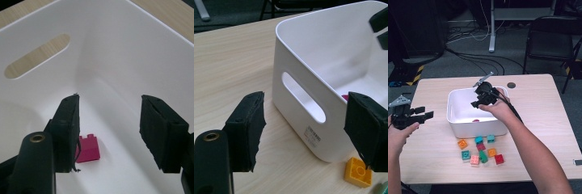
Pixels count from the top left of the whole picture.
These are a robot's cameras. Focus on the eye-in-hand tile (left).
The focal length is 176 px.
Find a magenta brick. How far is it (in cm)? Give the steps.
Pixel: (90, 148)
Endpoints: (84, 137), (88, 161)
Size in the image = √((88 - 84)² + (161 - 137)²) = 24 px
Actual size ≈ 3.2 cm
Depth = focal length × actual size / size in the image = 176 × 3.2 / 24 = 23.5 cm
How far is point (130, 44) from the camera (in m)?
0.197
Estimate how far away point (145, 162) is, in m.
0.236
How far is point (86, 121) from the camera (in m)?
0.263
